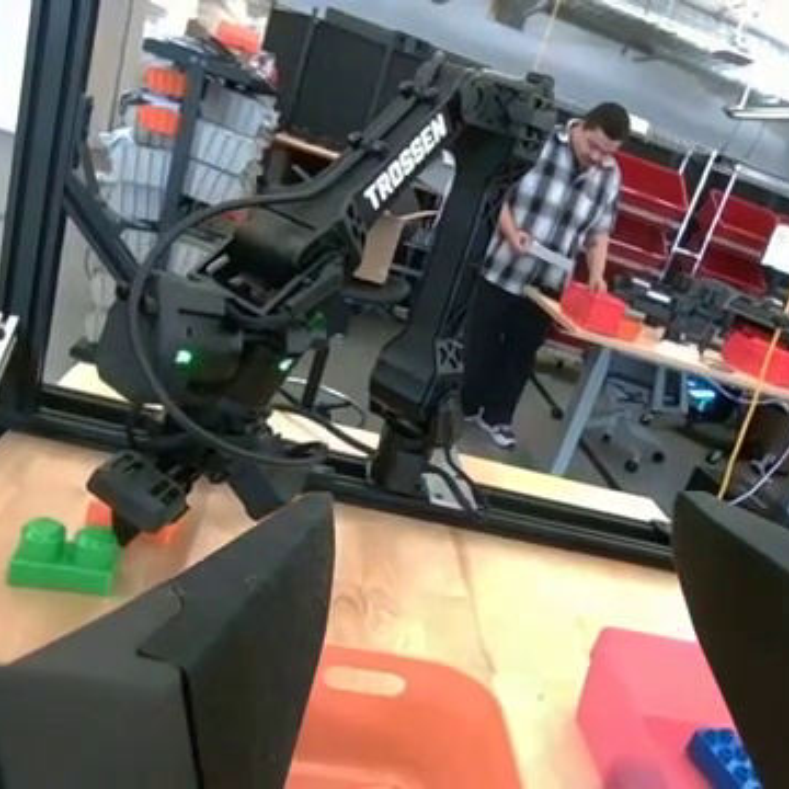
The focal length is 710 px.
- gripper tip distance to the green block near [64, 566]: 0.443 meters.
